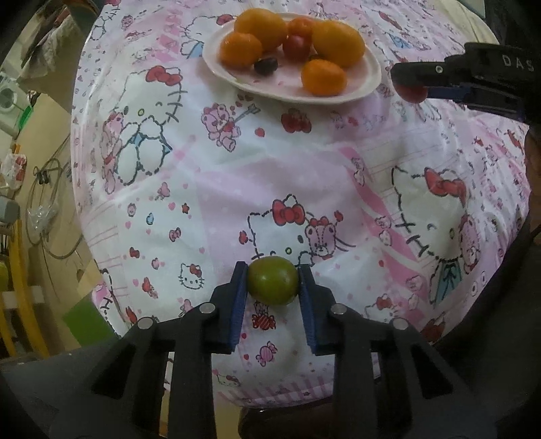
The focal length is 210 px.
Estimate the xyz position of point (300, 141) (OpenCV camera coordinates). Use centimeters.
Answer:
(2.4, -6.2, 16.4)

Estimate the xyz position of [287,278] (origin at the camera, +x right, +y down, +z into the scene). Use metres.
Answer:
(0.008, 0.034, 0.109)

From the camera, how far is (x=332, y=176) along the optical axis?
6.22 inches

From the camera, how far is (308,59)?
0.596 ft

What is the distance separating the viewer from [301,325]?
12.4 centimetres

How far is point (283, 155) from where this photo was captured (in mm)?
158

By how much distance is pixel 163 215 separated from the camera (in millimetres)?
131

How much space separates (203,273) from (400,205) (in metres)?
0.166

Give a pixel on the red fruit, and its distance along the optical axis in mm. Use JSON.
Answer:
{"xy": [411, 93], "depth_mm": 103}

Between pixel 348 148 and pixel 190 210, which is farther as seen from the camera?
pixel 348 148

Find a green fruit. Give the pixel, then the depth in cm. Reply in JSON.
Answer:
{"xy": [272, 280], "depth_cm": 10.8}

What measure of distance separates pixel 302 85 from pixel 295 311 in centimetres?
20.5

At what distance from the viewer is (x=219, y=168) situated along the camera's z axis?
14.8 cm

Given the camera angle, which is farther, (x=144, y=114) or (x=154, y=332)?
(x=144, y=114)

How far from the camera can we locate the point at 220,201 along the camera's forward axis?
0.142 m

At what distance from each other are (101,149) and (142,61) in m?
0.111

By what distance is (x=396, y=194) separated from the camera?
16.0cm

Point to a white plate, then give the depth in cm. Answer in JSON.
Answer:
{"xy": [367, 86], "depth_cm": 16.2}

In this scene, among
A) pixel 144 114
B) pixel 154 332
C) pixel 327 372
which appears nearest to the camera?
pixel 154 332

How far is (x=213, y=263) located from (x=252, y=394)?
4.05 inches
